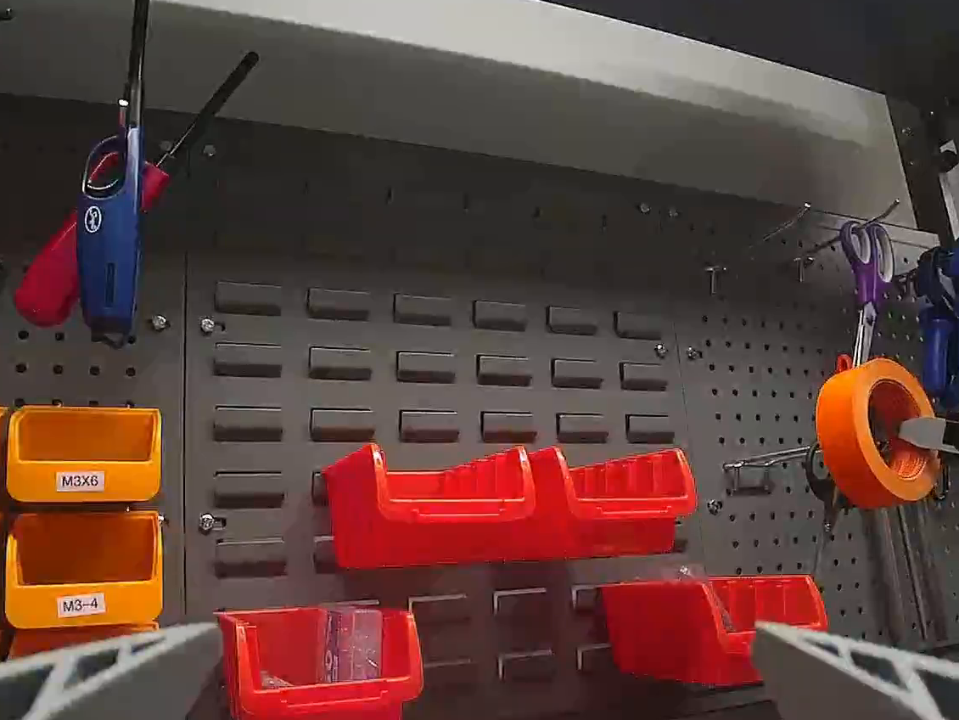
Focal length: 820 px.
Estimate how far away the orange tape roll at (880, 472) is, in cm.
64.3
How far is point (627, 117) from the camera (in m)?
1.000
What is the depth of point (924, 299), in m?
0.917
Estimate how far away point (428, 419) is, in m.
0.685
